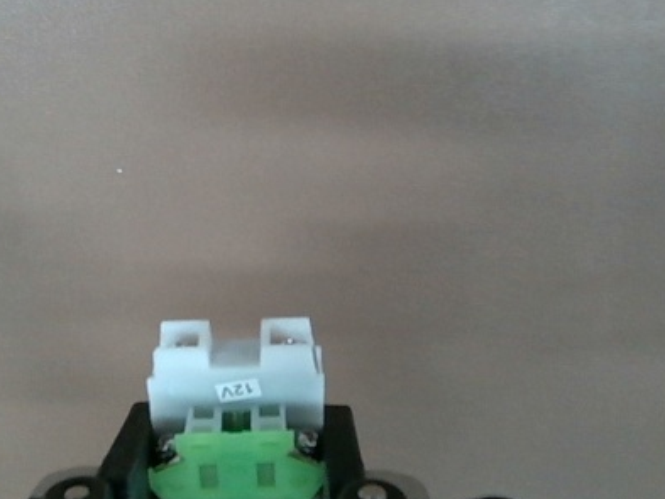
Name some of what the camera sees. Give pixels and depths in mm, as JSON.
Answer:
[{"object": "red button", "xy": [237, 396], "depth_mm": 142}]

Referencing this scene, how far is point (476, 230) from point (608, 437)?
0.135 metres

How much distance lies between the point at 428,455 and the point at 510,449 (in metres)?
0.041

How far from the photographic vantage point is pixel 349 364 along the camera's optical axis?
11.73 inches

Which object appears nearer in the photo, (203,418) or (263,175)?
(203,418)

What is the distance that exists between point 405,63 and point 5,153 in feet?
0.520

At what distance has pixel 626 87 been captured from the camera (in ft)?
0.908

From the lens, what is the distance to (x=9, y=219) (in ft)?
0.818

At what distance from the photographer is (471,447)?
0.326 metres

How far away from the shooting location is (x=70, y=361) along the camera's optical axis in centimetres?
27.4

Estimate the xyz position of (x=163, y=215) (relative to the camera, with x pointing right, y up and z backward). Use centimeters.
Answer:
(-6.8, 1.4, -25.9)

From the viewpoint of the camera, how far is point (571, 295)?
0.306 metres

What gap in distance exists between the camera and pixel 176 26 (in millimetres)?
236

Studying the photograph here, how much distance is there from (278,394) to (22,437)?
0.636ft

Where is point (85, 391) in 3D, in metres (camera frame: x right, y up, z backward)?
(-0.108, -0.062, -0.280)

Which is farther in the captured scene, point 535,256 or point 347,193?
point 535,256

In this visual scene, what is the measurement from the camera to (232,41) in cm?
24.2
